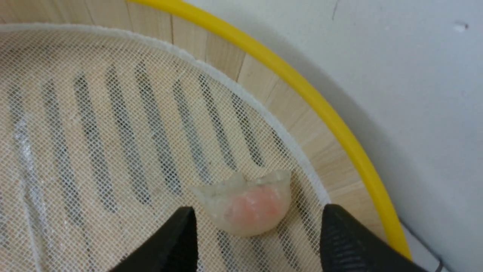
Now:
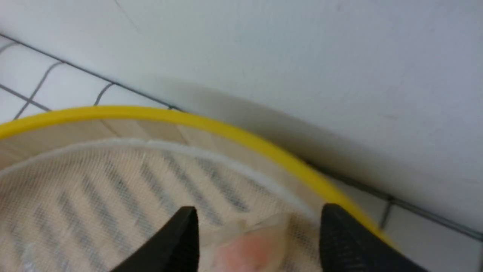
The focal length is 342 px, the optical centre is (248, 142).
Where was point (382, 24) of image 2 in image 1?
out of view
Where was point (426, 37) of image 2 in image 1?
out of view
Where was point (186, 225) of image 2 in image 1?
on the gripper
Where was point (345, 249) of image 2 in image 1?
on the gripper
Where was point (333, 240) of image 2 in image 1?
on the gripper
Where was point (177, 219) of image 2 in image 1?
on the gripper
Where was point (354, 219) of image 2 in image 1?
on the gripper
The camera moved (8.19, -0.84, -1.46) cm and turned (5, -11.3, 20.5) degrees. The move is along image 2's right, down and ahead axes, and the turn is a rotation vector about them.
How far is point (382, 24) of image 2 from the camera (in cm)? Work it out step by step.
Match in image 1: out of view, so can't triangulate
Depth ≈ 10.0 cm
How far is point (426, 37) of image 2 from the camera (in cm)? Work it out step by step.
Match in image 1: out of view, so can't triangulate
Depth ≈ 9.8 cm
